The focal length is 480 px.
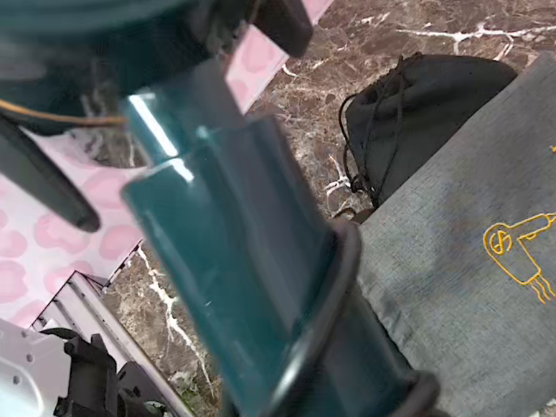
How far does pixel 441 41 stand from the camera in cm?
58.9

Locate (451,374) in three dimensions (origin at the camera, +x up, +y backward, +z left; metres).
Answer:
(-0.116, -0.340, -0.132)

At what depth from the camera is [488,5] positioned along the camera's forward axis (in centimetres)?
57.6

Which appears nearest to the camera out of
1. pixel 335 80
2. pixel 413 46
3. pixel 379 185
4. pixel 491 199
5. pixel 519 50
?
pixel 491 199

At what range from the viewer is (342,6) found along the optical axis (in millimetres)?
746

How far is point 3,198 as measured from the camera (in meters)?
0.669

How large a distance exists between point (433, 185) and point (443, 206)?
17 millimetres

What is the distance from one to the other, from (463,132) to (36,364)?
1.218ft

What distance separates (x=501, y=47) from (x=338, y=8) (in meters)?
0.292

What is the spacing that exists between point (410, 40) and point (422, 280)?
0.372 m

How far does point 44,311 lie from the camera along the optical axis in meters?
0.737

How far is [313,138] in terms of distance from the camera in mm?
625

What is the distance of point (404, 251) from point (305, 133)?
0.306 m

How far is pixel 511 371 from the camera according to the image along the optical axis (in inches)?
12.51

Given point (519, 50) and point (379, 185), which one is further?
point (519, 50)

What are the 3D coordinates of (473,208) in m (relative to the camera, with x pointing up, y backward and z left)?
(0.000, -0.363, -0.157)

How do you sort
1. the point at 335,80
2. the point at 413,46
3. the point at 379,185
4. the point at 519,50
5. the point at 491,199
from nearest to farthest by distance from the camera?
the point at 491,199, the point at 379,185, the point at 519,50, the point at 413,46, the point at 335,80

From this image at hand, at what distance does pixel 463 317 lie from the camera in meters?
0.358

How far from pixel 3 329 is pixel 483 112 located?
39.6 cm

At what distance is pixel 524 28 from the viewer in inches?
20.72

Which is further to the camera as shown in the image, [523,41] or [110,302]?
[110,302]

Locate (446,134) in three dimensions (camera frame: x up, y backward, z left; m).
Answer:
(0.061, -0.418, -0.153)
